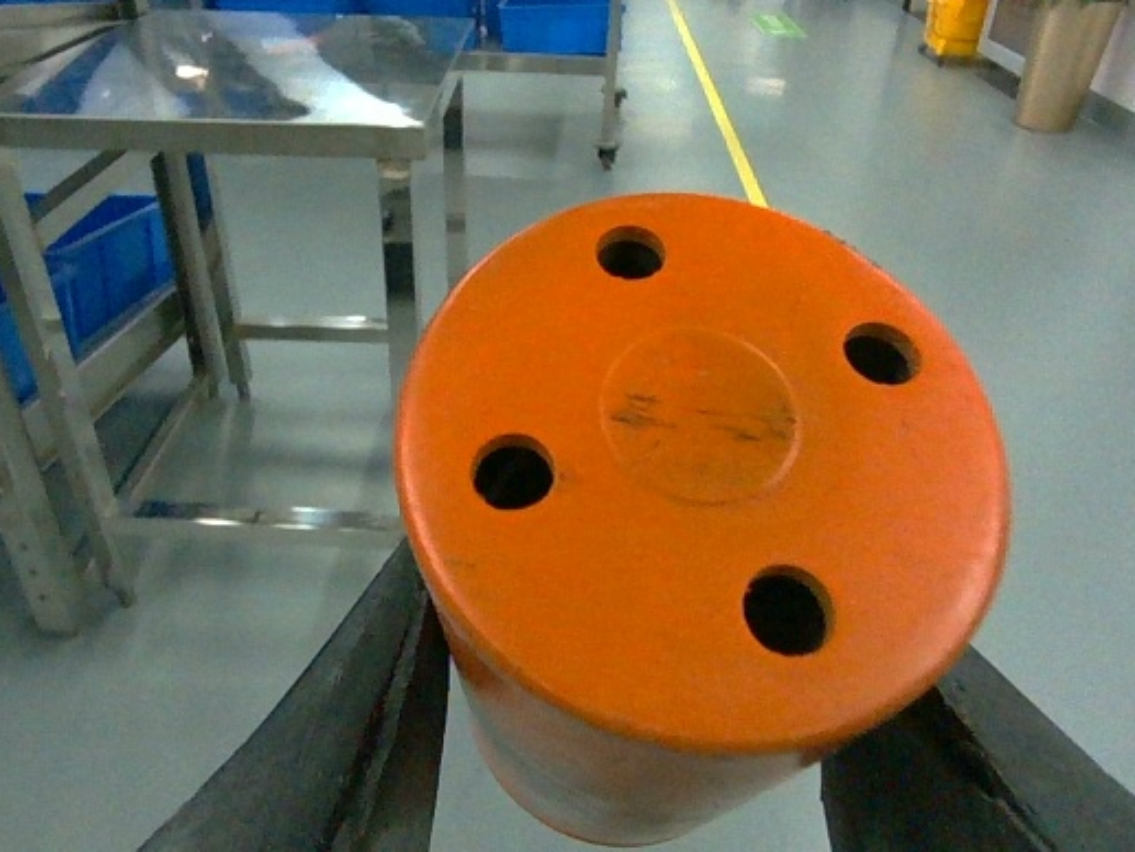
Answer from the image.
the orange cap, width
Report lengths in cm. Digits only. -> 4.4
